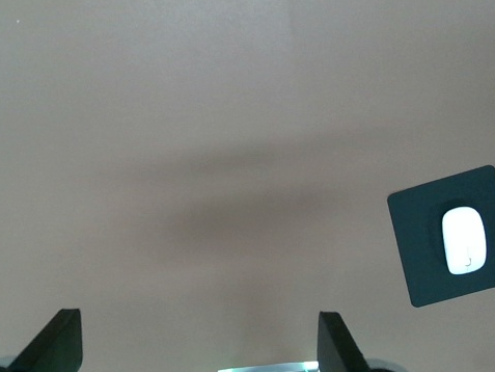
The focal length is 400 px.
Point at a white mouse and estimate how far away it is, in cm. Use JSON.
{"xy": [464, 235], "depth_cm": 59.6}
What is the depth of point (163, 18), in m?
0.545
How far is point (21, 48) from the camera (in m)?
0.561
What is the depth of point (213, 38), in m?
0.550
